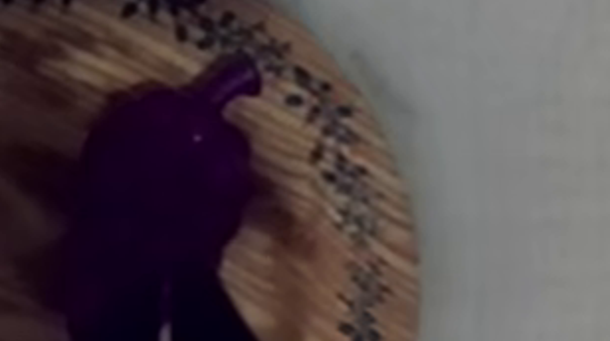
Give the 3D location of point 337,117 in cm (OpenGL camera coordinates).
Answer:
(1.3, 2.0, -30.2)

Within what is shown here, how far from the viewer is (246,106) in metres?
0.298

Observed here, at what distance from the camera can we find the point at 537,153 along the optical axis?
0.332 metres

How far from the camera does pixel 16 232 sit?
294 millimetres

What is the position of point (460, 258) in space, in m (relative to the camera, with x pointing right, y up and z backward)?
(0.068, -0.038, -0.329)

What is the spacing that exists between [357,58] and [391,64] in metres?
0.015

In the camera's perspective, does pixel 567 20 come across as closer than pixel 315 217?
No

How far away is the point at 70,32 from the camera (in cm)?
28.6

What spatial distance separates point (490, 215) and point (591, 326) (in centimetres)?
8.0

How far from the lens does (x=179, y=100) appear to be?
265 mm

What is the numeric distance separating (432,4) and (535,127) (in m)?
0.071

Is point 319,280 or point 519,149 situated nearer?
point 319,280

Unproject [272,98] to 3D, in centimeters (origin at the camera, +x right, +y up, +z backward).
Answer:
(-1.3, 2.8, -29.9)

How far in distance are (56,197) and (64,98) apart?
1.57 inches

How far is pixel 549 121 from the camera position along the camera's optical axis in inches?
13.06

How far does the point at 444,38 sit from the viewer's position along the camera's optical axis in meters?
0.320

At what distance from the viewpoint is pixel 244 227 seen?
12.02 inches

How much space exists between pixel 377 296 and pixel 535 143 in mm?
97

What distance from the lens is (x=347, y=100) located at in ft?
0.990

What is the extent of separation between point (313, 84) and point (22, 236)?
0.430 feet

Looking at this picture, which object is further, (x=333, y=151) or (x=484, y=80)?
(x=484, y=80)
